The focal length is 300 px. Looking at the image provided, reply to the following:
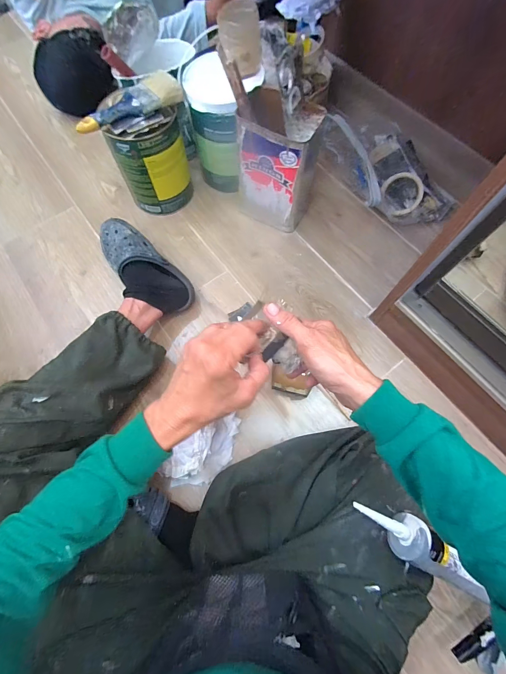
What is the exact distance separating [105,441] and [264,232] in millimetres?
609

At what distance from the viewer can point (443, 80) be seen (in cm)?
85.2

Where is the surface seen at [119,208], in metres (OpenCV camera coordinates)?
(-0.349, -0.337, 0.783)

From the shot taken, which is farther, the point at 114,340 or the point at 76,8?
the point at 76,8

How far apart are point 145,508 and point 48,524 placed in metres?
0.24

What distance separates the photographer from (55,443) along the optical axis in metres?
0.42

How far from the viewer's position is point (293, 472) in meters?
0.50

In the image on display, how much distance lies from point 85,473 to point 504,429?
0.66 meters

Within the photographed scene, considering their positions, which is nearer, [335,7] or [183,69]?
[183,69]

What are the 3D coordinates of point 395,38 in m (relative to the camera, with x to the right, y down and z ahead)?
(0.416, -0.875, 0.879)

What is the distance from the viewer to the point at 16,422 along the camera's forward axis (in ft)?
1.33

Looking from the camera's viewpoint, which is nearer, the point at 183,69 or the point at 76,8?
the point at 183,69

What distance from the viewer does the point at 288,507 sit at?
46.7cm

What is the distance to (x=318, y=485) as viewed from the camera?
0.47 meters

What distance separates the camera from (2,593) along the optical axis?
230mm

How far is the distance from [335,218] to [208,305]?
388 millimetres

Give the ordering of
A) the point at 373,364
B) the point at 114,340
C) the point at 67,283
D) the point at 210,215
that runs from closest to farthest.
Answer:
the point at 114,340 → the point at 373,364 → the point at 67,283 → the point at 210,215

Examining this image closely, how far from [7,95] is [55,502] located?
1.26m

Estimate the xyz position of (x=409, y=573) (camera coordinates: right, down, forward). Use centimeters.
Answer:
(21.2, 32.1, 40.7)

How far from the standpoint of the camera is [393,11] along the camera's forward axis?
0.84m

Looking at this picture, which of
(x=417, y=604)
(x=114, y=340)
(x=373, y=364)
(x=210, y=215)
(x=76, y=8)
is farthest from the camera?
(x=76, y=8)

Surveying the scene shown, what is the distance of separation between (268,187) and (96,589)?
72.7cm

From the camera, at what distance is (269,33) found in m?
0.77
